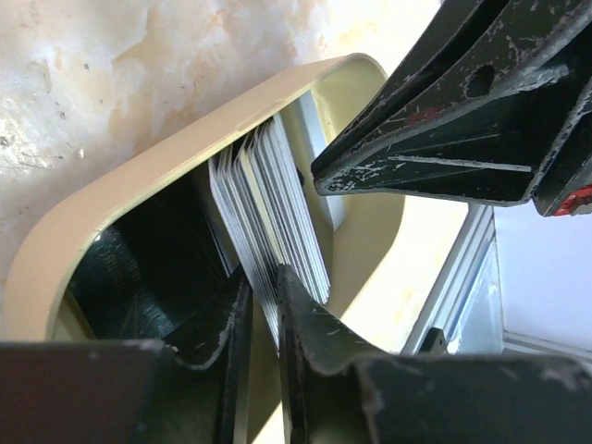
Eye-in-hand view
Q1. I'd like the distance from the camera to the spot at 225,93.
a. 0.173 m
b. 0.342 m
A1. a.

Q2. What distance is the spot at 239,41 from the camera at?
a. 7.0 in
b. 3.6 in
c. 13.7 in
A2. a.

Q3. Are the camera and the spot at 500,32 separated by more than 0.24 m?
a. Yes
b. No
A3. b.

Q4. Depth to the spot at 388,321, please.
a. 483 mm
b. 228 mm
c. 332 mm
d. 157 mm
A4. c.

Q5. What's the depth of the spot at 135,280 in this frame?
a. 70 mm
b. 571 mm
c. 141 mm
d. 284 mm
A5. c.

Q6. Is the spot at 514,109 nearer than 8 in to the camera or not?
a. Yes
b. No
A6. a.

